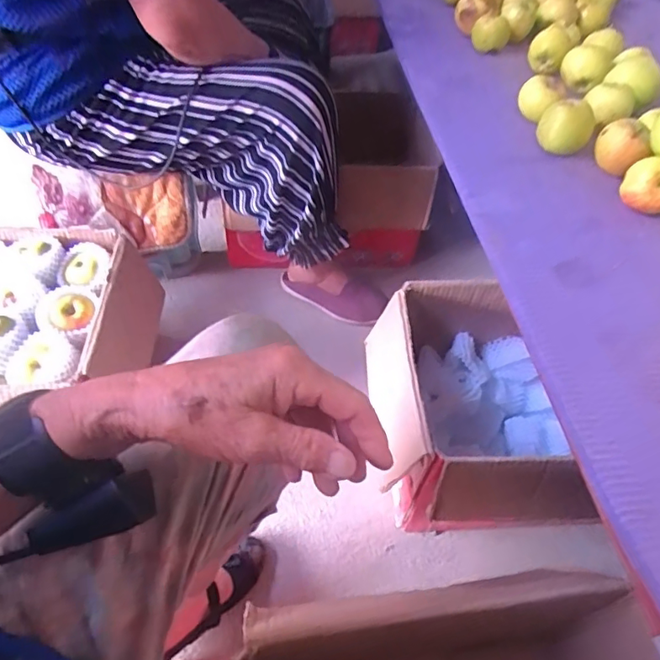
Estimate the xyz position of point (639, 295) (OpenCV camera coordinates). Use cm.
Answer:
(30.2, -3.4, 52.3)

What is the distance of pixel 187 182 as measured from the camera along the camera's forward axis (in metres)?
0.893

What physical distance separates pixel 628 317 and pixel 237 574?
55.4 cm

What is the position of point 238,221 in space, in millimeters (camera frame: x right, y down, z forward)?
(-163, -193, 935)

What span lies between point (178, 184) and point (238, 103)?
0.225 metres

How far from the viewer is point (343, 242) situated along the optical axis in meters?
0.924

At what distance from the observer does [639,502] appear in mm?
394

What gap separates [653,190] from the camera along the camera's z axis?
1.895ft

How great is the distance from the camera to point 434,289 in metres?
0.754

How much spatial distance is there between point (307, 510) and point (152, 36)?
2.307 ft

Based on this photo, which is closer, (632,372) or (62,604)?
(62,604)

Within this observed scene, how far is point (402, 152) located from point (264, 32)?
393mm

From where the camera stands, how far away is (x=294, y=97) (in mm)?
711

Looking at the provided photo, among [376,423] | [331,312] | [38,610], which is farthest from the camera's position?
[331,312]

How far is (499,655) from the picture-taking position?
65.7 cm

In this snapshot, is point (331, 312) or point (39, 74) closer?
point (39, 74)

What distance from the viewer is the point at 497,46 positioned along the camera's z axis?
0.809m

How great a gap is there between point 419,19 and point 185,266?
0.614 metres

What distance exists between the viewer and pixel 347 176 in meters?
0.919

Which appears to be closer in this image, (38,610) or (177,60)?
(38,610)

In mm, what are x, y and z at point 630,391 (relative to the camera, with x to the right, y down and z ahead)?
(257, 52, 457)

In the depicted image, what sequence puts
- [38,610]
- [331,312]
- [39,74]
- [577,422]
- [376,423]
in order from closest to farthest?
[376,423] → [38,610] → [577,422] → [39,74] → [331,312]

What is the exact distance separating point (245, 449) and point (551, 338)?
13.24 inches
